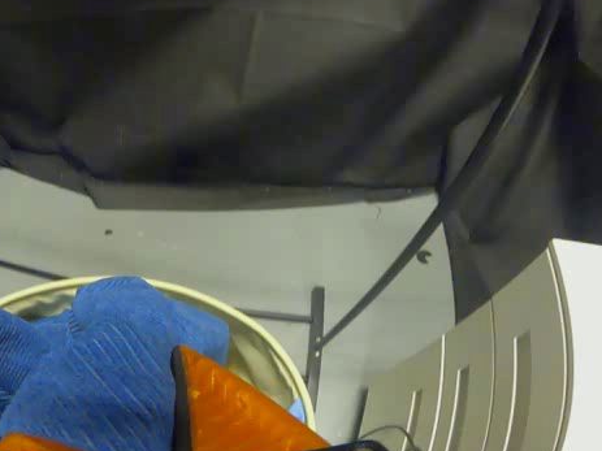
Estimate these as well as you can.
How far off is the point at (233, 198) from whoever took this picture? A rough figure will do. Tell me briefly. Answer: About 38 inches.
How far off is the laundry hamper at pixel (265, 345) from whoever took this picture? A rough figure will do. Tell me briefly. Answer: About 18 inches.
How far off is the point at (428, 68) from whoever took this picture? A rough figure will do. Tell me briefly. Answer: About 34 inches.
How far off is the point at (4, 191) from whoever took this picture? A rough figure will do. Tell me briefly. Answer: About 31 inches.
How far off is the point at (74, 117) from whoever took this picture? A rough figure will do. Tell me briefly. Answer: About 31 inches.
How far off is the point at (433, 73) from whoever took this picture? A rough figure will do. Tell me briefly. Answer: About 34 inches.
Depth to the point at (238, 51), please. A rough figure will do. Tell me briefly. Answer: About 29 inches.
